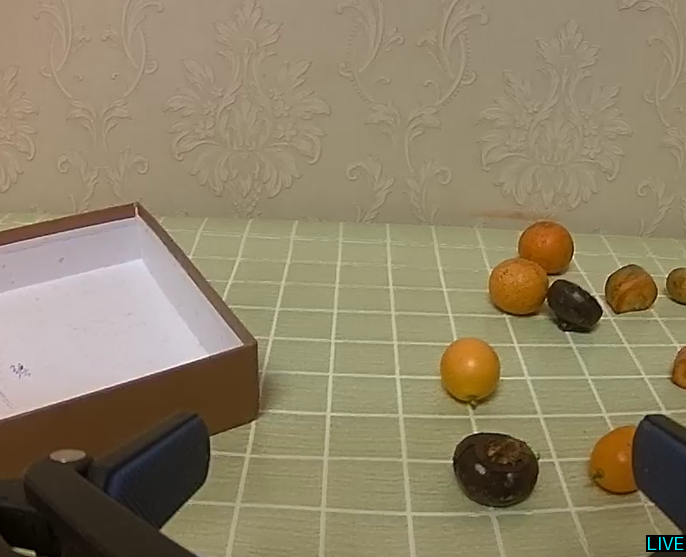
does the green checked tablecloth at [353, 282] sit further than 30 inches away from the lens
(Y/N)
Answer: N
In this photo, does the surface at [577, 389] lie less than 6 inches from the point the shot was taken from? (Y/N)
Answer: N
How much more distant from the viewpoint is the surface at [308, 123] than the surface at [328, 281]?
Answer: 3.0 inches
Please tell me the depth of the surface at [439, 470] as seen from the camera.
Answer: 11.8 inches
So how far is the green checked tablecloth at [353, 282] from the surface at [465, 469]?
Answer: 8.2 inches
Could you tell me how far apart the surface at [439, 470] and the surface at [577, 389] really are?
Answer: 4.3 inches
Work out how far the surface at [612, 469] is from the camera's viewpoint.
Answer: 10.8 inches
